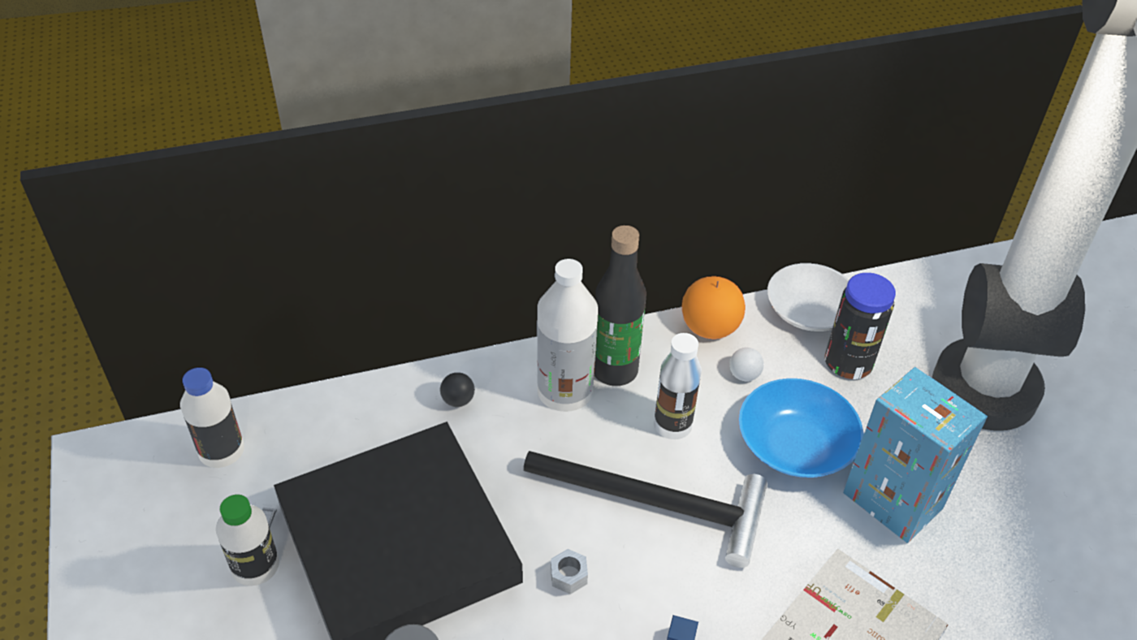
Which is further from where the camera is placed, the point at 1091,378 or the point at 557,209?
the point at 557,209

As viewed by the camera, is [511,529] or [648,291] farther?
[648,291]

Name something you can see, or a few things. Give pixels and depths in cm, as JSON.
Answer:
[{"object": "bottle", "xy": [620, 312], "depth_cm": 130.6}, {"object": "jar", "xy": [860, 325], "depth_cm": 134.3}]

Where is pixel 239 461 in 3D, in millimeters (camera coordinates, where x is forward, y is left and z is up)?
(1315, 387, -167)

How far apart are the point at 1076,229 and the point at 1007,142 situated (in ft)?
2.92

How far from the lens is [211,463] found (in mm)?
1302

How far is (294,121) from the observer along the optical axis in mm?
2458

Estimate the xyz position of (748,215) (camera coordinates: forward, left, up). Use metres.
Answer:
(1.932, -0.311, 0.180)

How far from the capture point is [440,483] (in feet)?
4.10

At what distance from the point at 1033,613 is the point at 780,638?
28.3 cm

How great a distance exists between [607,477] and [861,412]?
341 millimetres

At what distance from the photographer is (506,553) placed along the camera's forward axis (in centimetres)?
119.2

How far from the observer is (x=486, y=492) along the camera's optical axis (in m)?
1.29

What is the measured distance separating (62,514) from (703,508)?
723 mm

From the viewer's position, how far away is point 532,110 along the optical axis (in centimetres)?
163.6

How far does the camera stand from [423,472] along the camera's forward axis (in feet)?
4.14

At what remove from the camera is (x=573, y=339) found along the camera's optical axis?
1279 millimetres

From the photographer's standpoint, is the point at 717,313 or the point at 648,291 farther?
the point at 648,291
